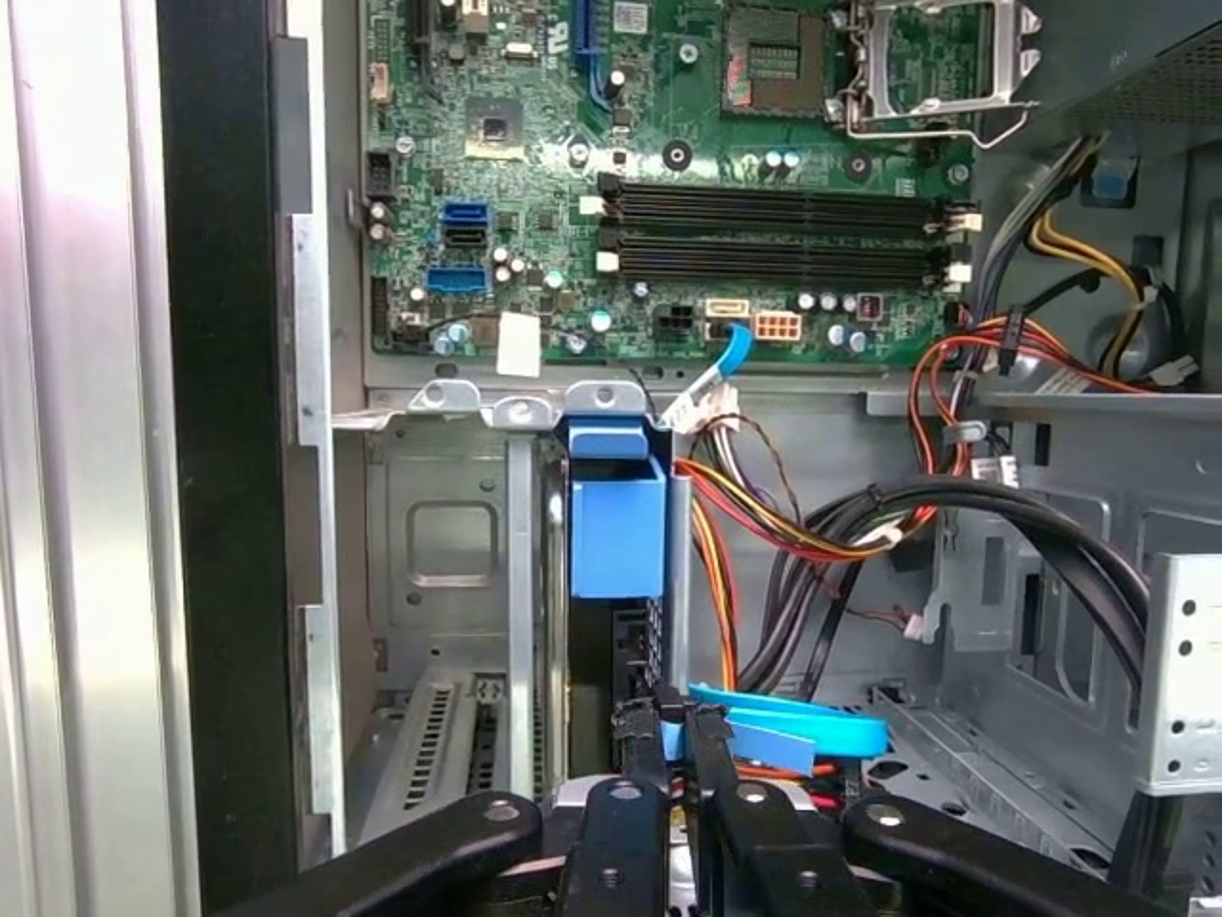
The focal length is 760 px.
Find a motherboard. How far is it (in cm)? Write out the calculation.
Location: (638, 176)
Endpoints: (365, 182), (970, 182)
Apparent size = 970 - 365 = 605 px
Real size: about 24.7 cm
Distance = focal length * real size / apparent size = 760 * 24.7 / 605 = 31.0 cm
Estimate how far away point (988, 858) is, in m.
0.098
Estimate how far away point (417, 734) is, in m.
0.266
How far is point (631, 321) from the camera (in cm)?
30.5
